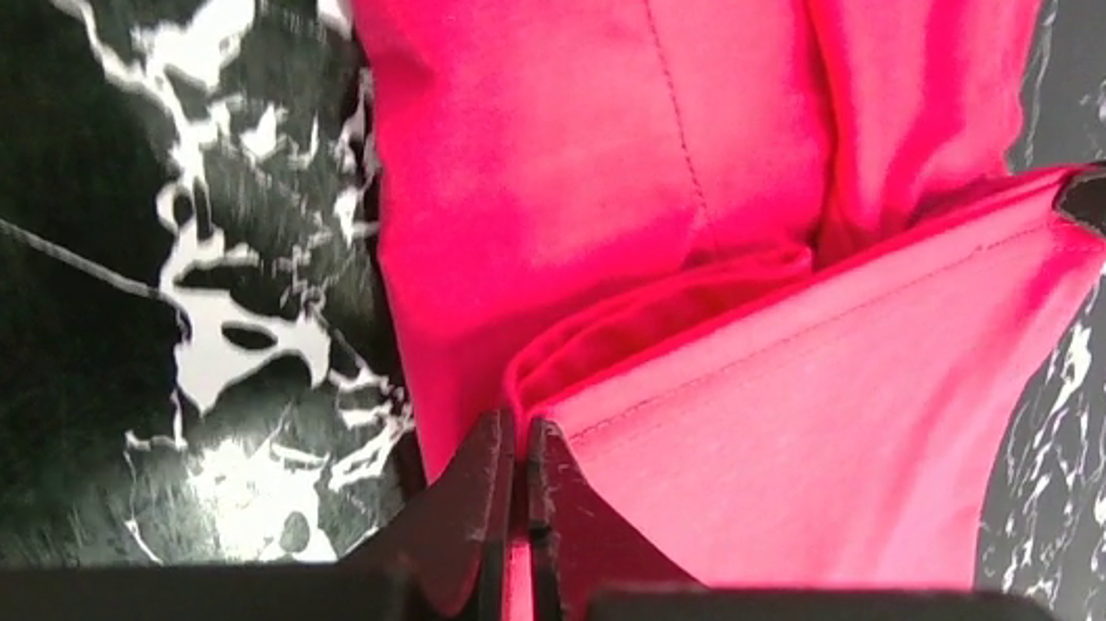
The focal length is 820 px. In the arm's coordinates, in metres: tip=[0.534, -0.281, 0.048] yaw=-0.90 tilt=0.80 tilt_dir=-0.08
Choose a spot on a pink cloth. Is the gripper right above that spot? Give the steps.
Pink cloth: at (709, 220)
Where the gripper would land: (523, 439)
Offset right in the image ≈ 0.060 m
Offset up in the image ≈ 0.033 m
Image right, in the arm's axes = (cos(yaw), sin(yaw)) = (cos(-0.90), sin(-0.90)) = (0.622, -0.783)
Image up, in the arm's axes = (-sin(yaw), cos(yaw)) = (0.783, 0.622)
Move = offset right × image right + offset up × image up = 0.060 × (0.622, -0.783) + 0.033 × (0.783, 0.622) = (0.063, -0.026) m
Goal = tip + move = (0.534, -0.281) + (0.063, -0.026) = (0.597, -0.307) m
Distance to move = √(0.063² + (-0.026)²) = 0.068 m
Lined up (within 0.02 m)? 0.068 ≥ 0.02, so no
